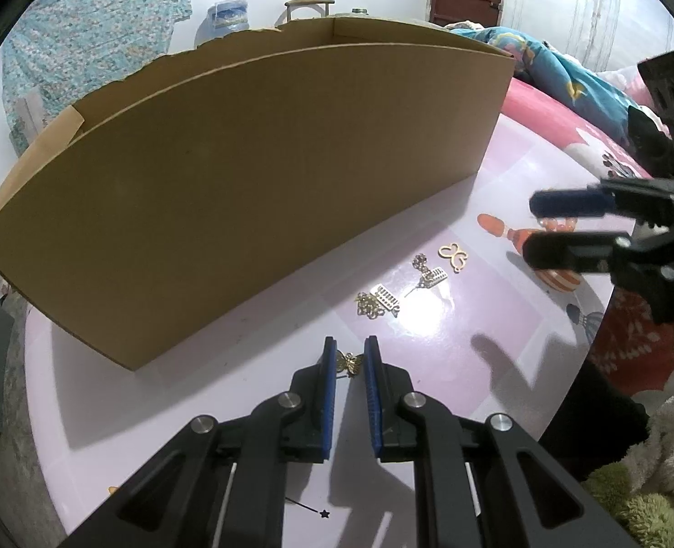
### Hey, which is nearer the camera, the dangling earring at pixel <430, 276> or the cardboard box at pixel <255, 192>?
the cardboard box

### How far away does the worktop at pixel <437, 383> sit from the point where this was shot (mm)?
117 mm

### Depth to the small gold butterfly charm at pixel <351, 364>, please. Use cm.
12.4 cm

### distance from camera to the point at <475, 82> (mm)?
117 mm

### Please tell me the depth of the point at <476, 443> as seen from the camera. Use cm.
5.9 cm

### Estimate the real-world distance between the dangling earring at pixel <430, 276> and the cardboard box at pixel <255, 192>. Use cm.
10.3 cm

